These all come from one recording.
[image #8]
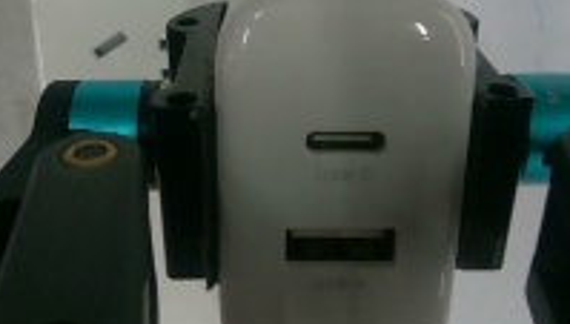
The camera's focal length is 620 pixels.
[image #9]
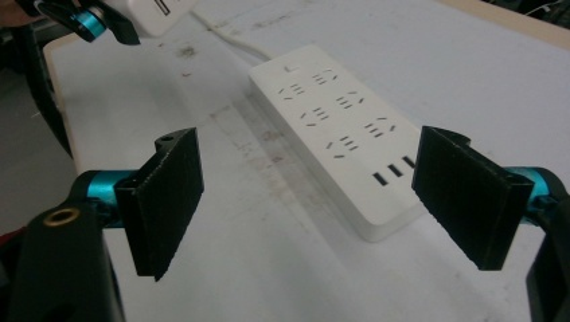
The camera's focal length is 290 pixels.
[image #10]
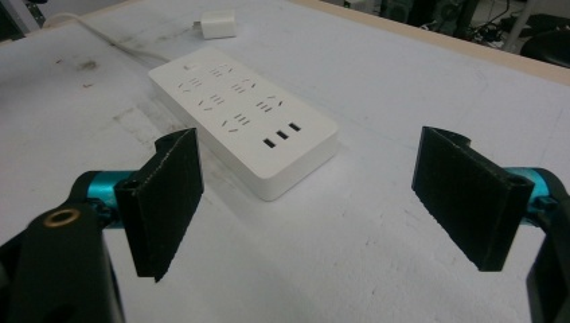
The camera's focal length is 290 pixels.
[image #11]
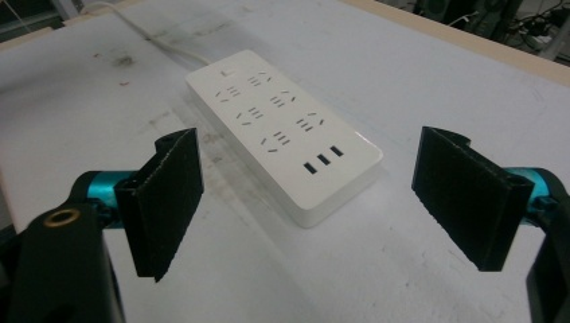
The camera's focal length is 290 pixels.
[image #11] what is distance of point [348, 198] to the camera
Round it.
about 9 inches
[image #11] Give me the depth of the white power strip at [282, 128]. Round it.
about 10 inches
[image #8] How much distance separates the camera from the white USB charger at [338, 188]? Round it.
about 3 inches
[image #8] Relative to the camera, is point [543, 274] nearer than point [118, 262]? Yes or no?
no
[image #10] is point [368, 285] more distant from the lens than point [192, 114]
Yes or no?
no
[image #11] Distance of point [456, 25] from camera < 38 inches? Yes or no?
no
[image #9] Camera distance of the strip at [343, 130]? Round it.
about 10 inches
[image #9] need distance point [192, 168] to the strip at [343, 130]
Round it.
about 6 inches
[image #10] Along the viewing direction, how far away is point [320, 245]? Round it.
about 8 inches
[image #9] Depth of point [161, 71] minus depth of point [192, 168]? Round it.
about 11 inches
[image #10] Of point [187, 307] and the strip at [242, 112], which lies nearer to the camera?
point [187, 307]
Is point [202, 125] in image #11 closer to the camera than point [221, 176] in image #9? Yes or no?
no
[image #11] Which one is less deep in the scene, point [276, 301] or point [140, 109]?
point [276, 301]
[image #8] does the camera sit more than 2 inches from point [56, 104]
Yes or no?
yes
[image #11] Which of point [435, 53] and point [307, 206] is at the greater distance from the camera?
point [435, 53]
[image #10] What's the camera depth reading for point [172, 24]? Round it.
about 19 inches
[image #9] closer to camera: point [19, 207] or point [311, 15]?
point [311, 15]
